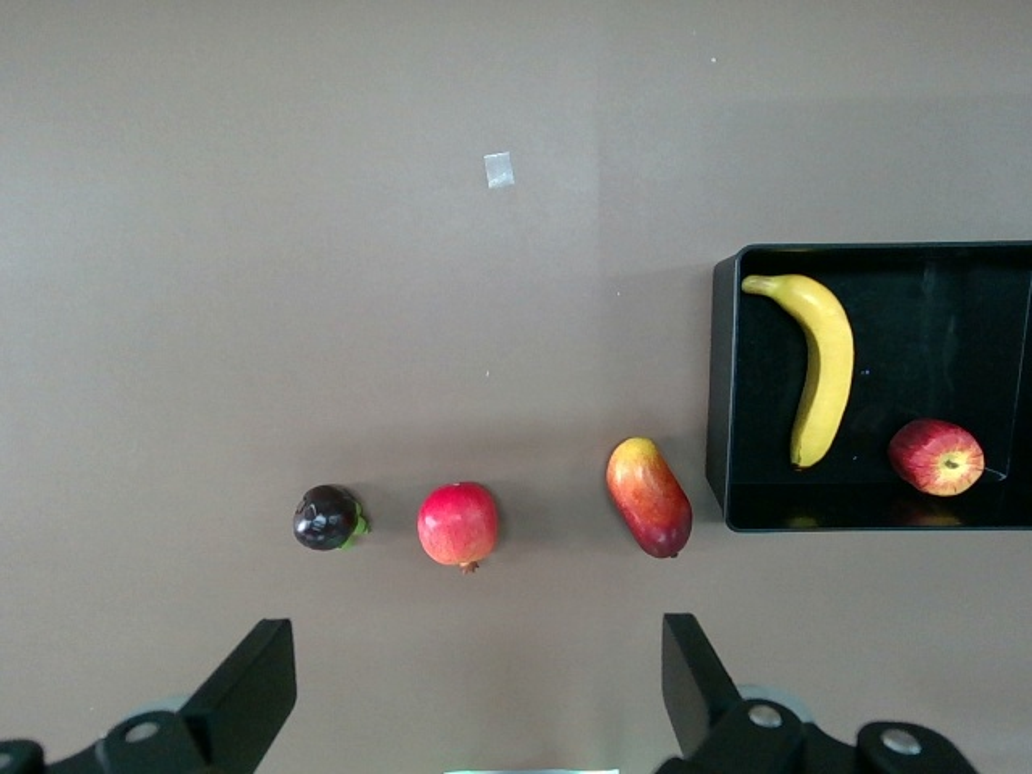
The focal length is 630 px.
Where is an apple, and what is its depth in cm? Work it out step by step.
Position in the image: (932, 452)
Edges: (909, 483), (963, 429)
Size in the image = sqrt((963 - 909)^2 + (483 - 429)^2) = 76 px
Real size: about 6.6 cm
Depth = focal length * real size / size in the image = 630 * 6.6 / 76 = 54.7 cm
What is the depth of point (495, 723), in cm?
68.5
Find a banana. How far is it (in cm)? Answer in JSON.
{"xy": [815, 307], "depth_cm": 56.2}
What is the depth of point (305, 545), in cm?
60.6
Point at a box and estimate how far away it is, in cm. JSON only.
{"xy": [937, 313], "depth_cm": 59.4}
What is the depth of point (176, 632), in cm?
67.5
